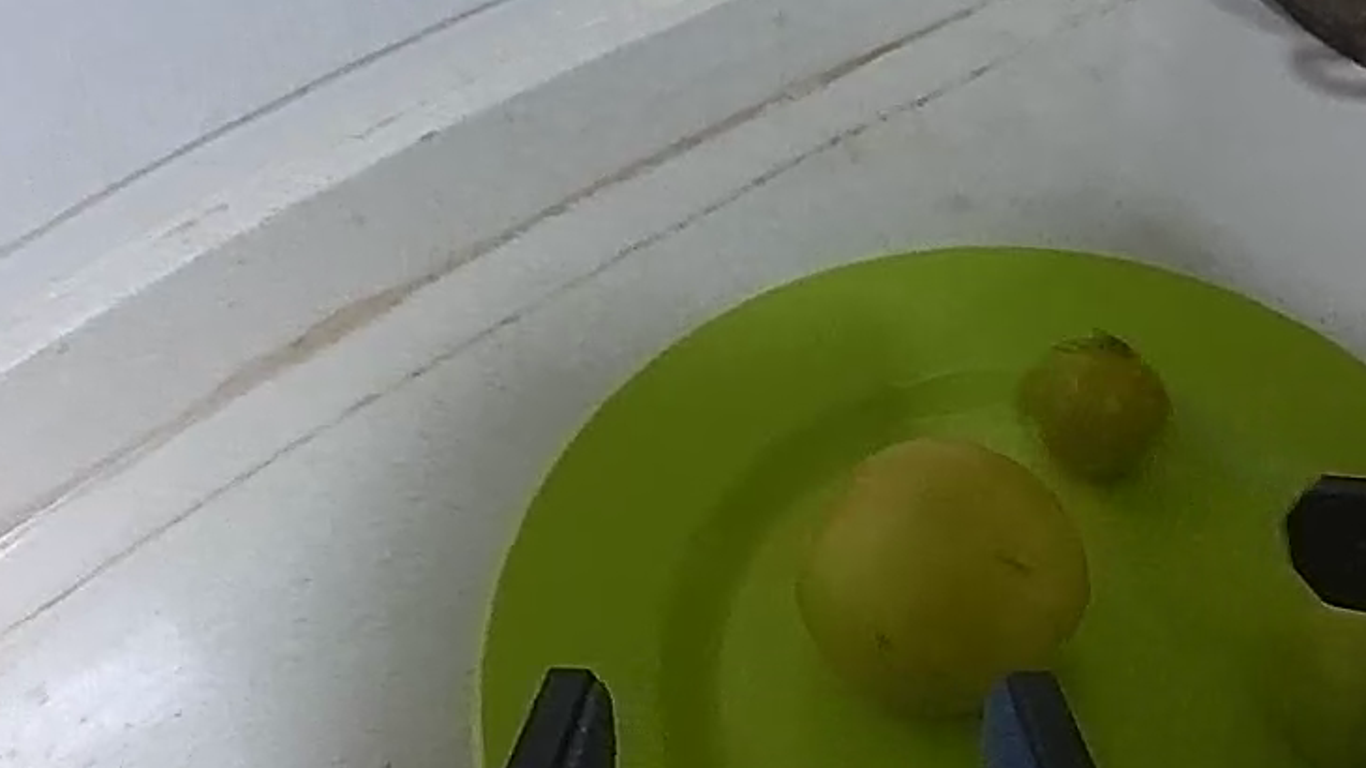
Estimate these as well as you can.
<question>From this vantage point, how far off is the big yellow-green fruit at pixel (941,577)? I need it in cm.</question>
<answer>18.6 cm</answer>
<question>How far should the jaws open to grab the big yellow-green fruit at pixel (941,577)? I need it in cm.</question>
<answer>4.6 cm</answer>
